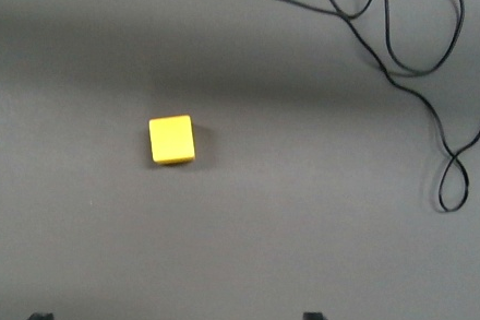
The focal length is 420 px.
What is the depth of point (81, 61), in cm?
56.0
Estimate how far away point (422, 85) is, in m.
0.559
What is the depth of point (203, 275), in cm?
54.9
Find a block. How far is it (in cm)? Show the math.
Position in the image: (169, 132)
Edge pixels: (169, 116), (174, 163)
Apparent span = sqrt((174 - 169)^2 + (163 - 116)^2) = 47 px
True span ≈ 5.7 cm
Depth = focal length * true span / apparent span = 420 * 5.7 / 47 = 50.9 cm
